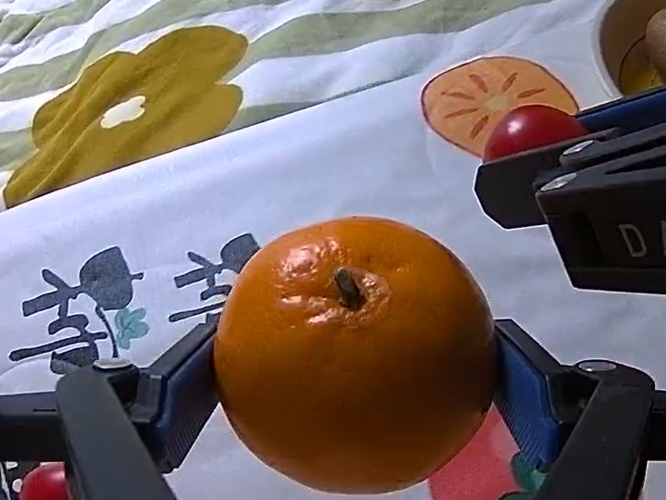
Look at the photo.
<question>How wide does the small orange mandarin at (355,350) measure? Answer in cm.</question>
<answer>5.2</answer>
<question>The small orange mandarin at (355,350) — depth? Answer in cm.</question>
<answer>11.5</answer>
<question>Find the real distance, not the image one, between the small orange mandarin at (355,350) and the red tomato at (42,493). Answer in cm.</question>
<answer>16.6</answer>
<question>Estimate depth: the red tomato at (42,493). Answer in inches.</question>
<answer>8.2</answer>
